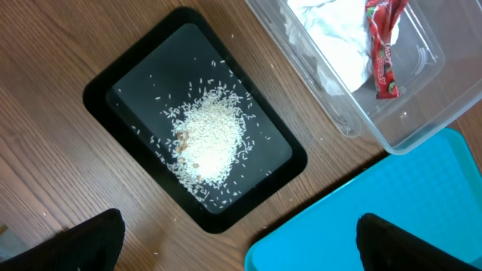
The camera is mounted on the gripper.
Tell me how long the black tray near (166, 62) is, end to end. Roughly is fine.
Around 29 centimeters, longest side.
